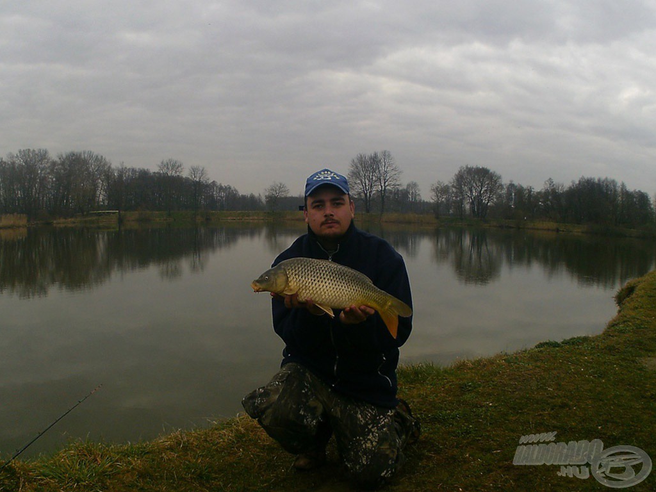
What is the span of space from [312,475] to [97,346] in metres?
5.85

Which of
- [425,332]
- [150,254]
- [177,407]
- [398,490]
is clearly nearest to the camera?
[398,490]

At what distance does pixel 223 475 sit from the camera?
2.63m

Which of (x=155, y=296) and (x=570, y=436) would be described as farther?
(x=155, y=296)

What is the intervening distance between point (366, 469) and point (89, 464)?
1713 millimetres

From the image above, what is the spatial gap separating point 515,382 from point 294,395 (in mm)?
2200

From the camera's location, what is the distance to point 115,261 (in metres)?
17.2

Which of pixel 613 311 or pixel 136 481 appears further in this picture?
pixel 613 311

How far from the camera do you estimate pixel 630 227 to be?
151ft

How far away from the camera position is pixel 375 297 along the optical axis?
7.91ft

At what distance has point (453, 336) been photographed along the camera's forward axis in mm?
7890

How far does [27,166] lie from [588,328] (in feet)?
188

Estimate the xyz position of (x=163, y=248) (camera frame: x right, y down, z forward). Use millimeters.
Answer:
(-8555, 117, 22626)

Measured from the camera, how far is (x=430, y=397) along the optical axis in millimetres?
3637

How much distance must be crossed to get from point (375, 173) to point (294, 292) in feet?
201

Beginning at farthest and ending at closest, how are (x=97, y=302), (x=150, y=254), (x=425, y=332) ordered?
(x=150, y=254), (x=97, y=302), (x=425, y=332)

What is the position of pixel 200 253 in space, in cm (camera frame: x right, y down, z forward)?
(-605, 35, 2069)

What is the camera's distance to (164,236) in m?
31.2

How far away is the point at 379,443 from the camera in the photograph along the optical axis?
2.53 m

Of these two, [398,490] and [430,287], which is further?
[430,287]

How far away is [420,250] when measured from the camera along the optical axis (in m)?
24.2

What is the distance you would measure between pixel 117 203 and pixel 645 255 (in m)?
56.3

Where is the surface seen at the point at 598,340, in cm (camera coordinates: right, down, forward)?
(342, 119, 549)
